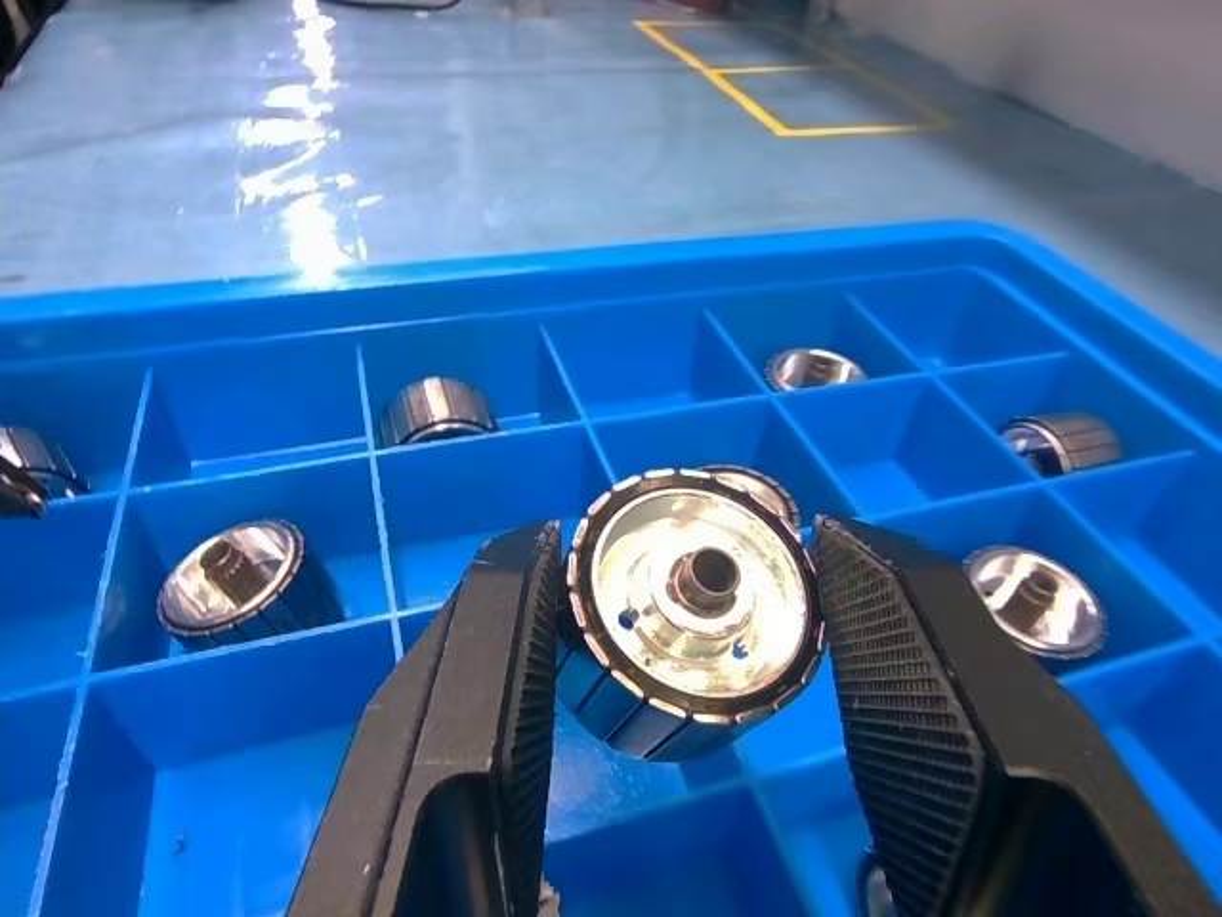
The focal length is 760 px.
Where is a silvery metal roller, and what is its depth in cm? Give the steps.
Position in the image: (694, 621)
Edges: (684, 757), (702, 473)
Span in pixels = sqrt((702 - 684)^2 + (757 - 473)^2) = 285 px
True span: about 3.6 cm
Distance = focal length * true span / span in pixels = 760 * 3.6 / 285 = 9.6 cm
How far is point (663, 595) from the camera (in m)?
0.092
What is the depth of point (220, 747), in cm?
16.3
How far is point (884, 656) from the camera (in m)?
0.077
